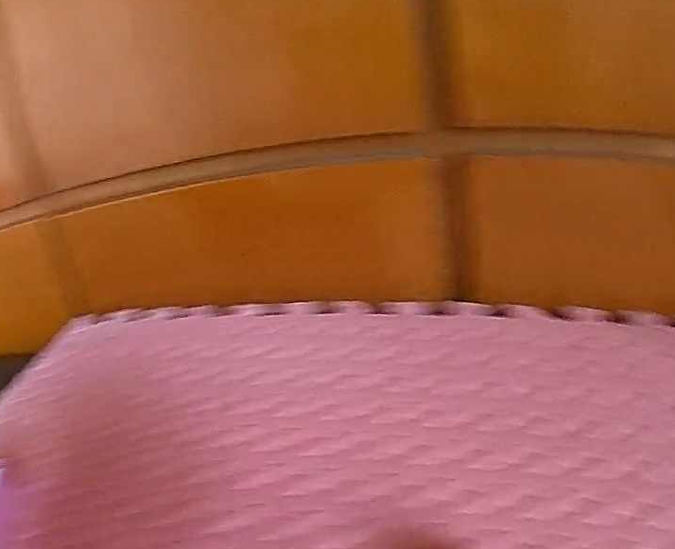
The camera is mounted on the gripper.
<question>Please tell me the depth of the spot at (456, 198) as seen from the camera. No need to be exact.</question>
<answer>approximately 42 centimeters</answer>
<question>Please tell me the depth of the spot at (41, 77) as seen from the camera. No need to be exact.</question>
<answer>approximately 47 centimeters</answer>
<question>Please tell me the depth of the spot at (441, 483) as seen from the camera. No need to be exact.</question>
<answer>approximately 28 centimeters</answer>
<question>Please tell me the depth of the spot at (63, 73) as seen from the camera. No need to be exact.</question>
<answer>approximately 46 centimeters</answer>
